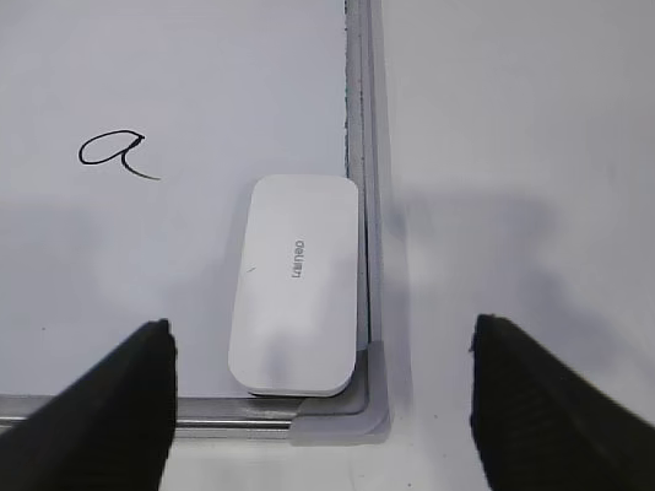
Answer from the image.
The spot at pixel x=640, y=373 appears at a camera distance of 0.32 m.
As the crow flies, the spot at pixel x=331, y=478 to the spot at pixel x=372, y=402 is 0.04 m.
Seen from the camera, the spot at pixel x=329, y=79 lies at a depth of 0.44 m.
